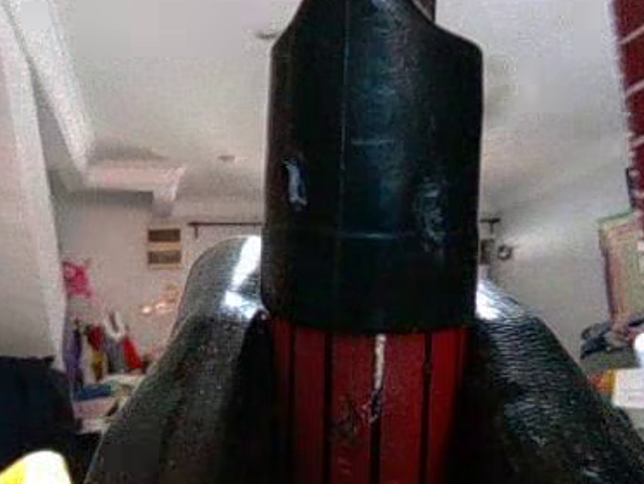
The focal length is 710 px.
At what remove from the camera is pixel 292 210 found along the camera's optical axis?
6.6 cm

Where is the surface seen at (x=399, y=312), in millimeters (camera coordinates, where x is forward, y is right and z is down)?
(64, 7, 6)

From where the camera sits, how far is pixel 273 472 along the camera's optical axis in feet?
0.204

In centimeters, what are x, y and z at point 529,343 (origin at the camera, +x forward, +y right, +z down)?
(6.8, 2.0, 1.0)

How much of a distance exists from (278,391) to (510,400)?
0.070 ft

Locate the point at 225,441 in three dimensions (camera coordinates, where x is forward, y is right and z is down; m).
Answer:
(0.058, -0.008, 0.016)

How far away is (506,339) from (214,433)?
0.029m

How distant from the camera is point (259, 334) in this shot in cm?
6.8

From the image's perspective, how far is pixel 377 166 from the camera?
0.062 metres

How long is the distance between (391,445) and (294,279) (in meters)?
0.018

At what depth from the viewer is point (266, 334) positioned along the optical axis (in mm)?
69

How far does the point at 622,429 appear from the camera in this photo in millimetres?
61

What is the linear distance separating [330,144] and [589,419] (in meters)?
0.033

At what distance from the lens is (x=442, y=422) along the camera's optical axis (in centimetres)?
6.7

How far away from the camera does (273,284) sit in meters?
0.069

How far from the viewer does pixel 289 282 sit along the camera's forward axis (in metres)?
0.067
